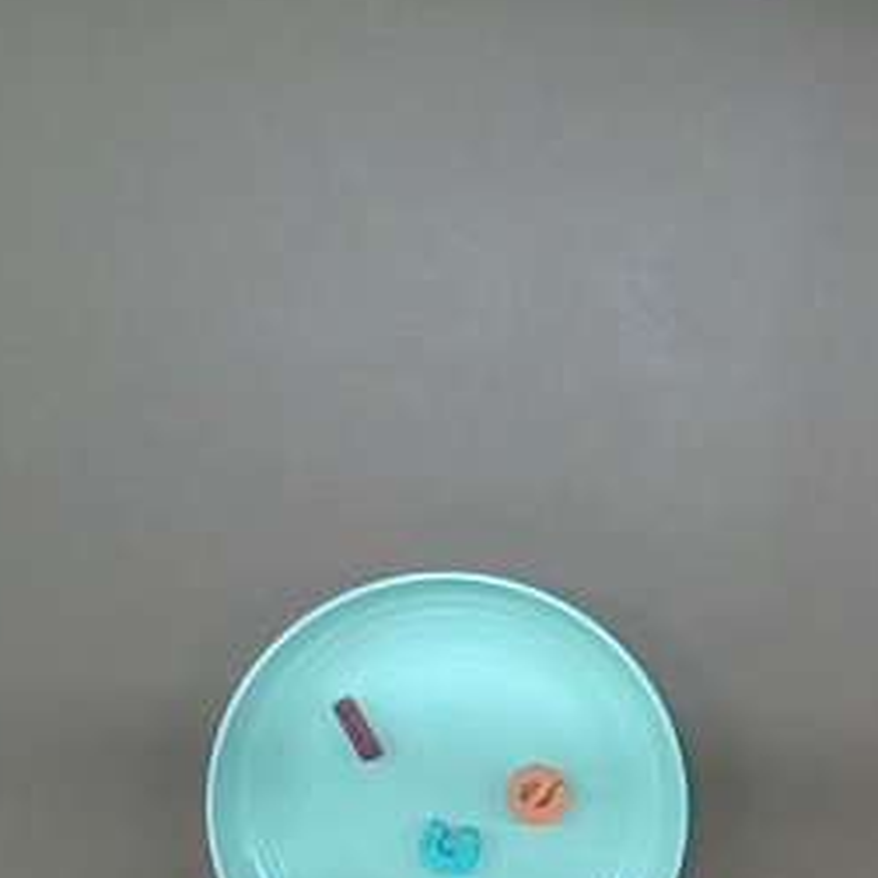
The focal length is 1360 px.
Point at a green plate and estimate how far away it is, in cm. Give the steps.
Pixel: (484, 676)
Endpoints: (208, 808), (687, 808)
Size in the image = 687 - 208 = 479 px
True size: about 19.8 cm
Depth = focal length * true size / size in the image = 1360 * 19.8 / 479 = 56.2 cm
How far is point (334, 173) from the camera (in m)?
0.560
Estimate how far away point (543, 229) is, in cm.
56.5
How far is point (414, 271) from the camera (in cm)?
56.5
